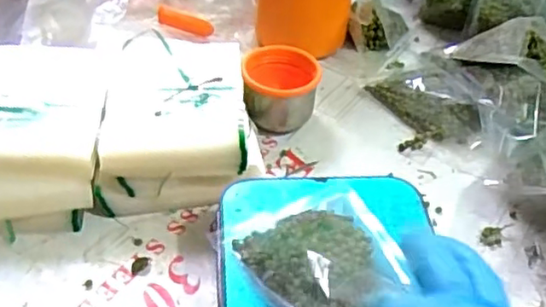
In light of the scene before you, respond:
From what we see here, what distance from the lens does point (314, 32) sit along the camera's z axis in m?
0.671

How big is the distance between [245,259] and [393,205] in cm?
12.0

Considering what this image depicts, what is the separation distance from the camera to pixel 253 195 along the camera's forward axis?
45.0cm

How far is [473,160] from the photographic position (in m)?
0.568

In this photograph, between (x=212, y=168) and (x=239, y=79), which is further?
(x=239, y=79)

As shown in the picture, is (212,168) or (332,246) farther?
(212,168)

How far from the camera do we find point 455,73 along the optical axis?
604 mm

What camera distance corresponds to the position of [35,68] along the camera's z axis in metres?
0.532

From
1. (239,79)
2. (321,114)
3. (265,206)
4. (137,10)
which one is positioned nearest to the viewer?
(265,206)

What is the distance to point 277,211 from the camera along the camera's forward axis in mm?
440

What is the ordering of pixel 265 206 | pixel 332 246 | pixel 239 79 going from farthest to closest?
1. pixel 239 79
2. pixel 265 206
3. pixel 332 246

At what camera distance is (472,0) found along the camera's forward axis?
26.27 inches

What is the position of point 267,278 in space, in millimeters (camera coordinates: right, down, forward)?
(-3, 75, 377)

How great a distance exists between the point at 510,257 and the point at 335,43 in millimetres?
302

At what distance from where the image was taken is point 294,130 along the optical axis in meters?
0.578

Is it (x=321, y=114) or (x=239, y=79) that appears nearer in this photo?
(x=239, y=79)

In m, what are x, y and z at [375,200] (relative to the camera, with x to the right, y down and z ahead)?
(0.074, 0.034, 0.453)

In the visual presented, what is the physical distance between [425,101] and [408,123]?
0.026m

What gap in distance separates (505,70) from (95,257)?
39.6 cm

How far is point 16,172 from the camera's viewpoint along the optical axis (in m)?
0.471

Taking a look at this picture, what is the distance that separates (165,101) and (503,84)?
0.978 ft

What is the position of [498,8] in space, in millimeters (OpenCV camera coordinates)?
(231, -149, 641)

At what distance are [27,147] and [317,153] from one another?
0.789ft
